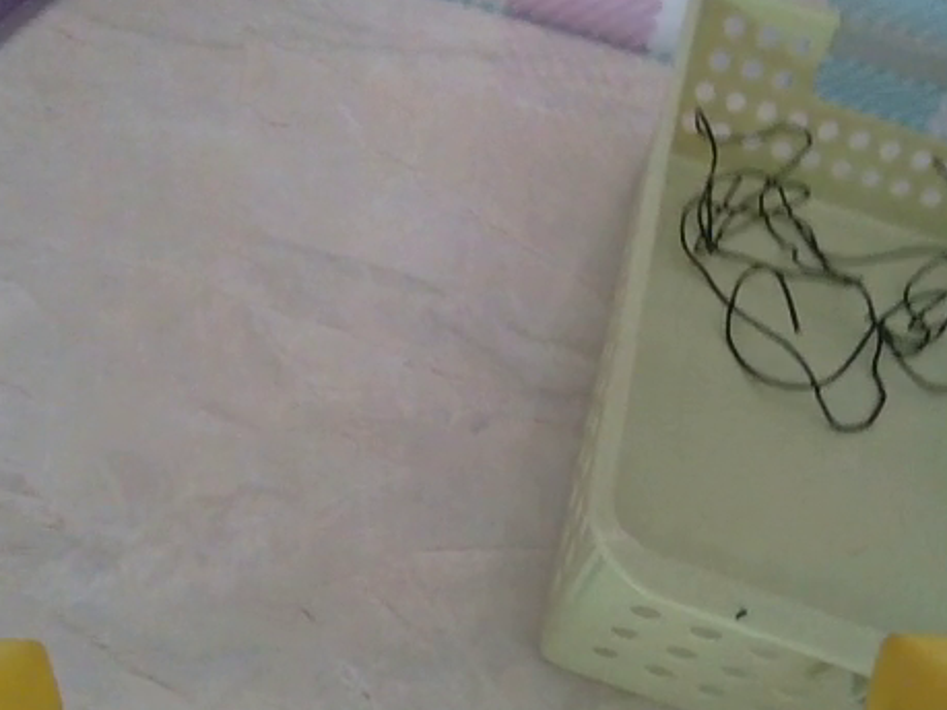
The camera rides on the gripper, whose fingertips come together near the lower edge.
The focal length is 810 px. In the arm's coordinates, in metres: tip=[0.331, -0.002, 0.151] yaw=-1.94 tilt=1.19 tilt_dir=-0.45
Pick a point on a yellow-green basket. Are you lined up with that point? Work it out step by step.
Yellow-green basket: pixel (632, 500)
Spot straight below the gripper: below the image
Gap right in the image ≈ 0.083 m
Gap up in the image ≈ 0.112 m
Image right, in the arm's axes = (cos(yaw), sin(yaw)) = (cos(-1.94), sin(-1.94)) = (-0.361, -0.933)
Image up, in the arm's axes = (-sin(yaw), cos(yaw)) = (0.933, -0.361)
Move = gap right × image right + gap up × image up = 0.083 × (-0.361, -0.933) + 0.112 × (0.933, -0.361) = (0.075, -0.118) m
Goal = tip + move = (0.331, -0.002) + (0.075, -0.118) = (0.406, -0.120) m
Length of the move = √(0.075² + (-0.118)²) = 0.140 m
Lined up (within 0.02 m)? 0.140 ≥ 0.02, so no
